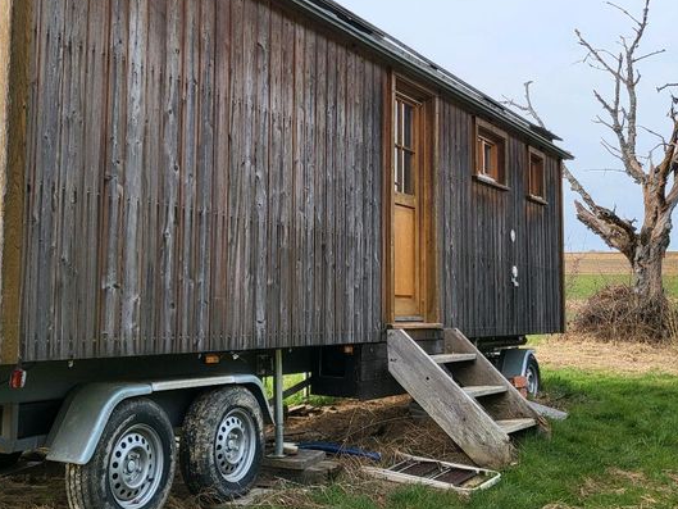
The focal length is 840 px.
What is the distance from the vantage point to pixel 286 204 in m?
6.33

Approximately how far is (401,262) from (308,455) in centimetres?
268

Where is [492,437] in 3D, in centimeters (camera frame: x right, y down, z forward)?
(118, 141, 655)

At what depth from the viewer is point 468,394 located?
7096 mm

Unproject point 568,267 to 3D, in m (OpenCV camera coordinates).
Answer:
(12.13, 0.66, 44.67)

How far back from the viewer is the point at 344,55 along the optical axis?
23.5 feet

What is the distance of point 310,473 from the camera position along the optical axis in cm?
597

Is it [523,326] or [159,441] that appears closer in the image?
[159,441]

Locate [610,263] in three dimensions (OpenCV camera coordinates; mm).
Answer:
(15393, 493, 47872)

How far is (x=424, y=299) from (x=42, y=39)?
16.8 feet

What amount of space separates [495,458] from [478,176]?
3.84 m

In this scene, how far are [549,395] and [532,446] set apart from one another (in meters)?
3.97

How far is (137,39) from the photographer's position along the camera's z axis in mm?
4973

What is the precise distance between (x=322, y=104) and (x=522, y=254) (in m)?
4.94

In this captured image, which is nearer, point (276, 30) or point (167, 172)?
point (167, 172)

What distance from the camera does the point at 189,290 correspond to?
208 inches

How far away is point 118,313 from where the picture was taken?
4756 mm

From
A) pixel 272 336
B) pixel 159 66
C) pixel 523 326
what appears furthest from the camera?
pixel 523 326

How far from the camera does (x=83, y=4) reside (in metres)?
4.59

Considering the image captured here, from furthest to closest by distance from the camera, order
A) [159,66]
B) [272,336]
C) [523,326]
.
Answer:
[523,326], [272,336], [159,66]

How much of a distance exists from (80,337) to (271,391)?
3590 mm

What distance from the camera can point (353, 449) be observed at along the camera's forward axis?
22.6 ft

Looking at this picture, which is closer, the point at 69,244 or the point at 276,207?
the point at 69,244
